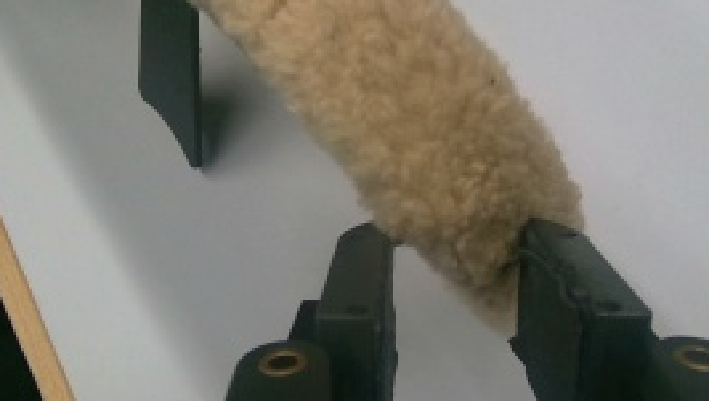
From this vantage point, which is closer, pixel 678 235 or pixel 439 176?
pixel 439 176

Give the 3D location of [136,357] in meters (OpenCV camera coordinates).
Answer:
(-0.072, 0.053, 0.198)

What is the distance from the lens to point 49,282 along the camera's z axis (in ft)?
0.708

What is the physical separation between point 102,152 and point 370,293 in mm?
192

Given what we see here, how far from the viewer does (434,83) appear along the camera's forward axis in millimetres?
102

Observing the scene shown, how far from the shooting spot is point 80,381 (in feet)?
0.646

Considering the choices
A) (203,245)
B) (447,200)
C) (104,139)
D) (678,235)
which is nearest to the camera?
(447,200)

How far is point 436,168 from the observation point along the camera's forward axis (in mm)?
101

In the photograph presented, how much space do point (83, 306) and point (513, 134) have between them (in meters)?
0.169

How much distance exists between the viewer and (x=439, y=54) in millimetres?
102

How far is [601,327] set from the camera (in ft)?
0.228

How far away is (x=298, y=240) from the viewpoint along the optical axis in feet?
0.685

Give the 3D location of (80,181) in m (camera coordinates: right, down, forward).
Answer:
(-0.105, -0.007, 0.235)

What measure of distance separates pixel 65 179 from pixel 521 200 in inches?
7.64

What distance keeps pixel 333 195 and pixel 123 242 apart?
79mm

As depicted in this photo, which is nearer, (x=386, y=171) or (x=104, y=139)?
(x=386, y=171)

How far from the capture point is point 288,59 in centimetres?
10.0

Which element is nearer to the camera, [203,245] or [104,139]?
[203,245]

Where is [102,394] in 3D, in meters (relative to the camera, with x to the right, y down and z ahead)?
(-0.082, 0.064, 0.194)

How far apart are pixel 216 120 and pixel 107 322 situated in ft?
0.285

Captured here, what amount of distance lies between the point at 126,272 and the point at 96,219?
0.089ft

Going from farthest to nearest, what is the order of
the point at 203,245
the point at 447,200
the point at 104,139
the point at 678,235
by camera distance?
the point at 104,139
the point at 203,245
the point at 678,235
the point at 447,200

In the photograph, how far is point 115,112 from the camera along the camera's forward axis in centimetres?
24.9
